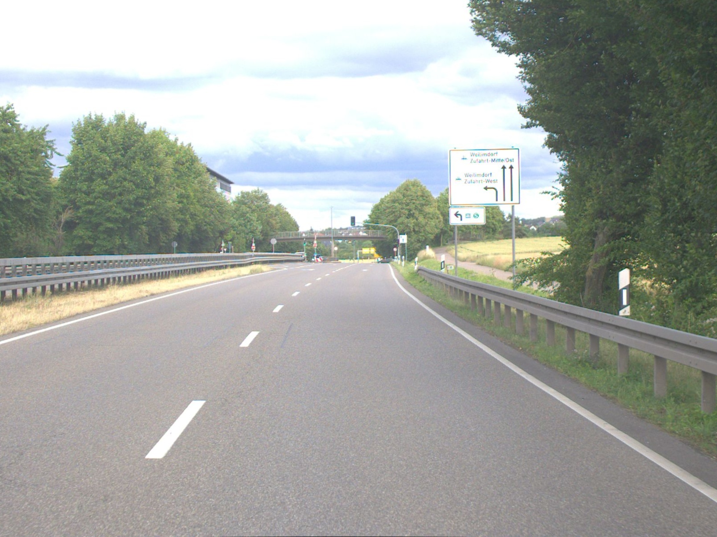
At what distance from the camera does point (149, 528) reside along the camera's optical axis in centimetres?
828

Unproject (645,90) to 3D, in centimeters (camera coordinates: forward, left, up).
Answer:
(3461, -644, 399)

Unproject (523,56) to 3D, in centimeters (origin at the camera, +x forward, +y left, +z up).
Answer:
(3521, -378, 482)

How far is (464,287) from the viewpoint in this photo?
151 ft

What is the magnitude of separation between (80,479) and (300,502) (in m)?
1.60

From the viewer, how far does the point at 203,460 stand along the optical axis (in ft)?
35.6

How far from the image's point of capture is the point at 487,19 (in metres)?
30.9

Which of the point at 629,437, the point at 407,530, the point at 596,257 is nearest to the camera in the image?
the point at 407,530

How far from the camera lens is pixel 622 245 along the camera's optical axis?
29263mm

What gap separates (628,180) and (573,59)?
137 inches

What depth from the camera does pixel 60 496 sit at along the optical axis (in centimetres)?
915

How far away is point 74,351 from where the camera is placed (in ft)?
68.3

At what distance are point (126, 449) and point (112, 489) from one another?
6.20ft

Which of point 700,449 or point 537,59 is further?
point 537,59

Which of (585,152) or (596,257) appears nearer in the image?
(596,257)

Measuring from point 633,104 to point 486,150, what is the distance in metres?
21.9

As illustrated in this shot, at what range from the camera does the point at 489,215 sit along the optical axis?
5409 centimetres

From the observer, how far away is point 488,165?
5408 centimetres

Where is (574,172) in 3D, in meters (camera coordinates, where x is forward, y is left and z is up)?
(38.78, -5.45, 2.40)

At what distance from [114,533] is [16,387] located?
8.24 m

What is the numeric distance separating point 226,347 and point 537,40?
13264 mm

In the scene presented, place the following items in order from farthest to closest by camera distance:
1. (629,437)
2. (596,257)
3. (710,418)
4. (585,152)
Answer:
1. (585,152)
2. (596,257)
3. (710,418)
4. (629,437)

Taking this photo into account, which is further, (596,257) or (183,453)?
(596,257)
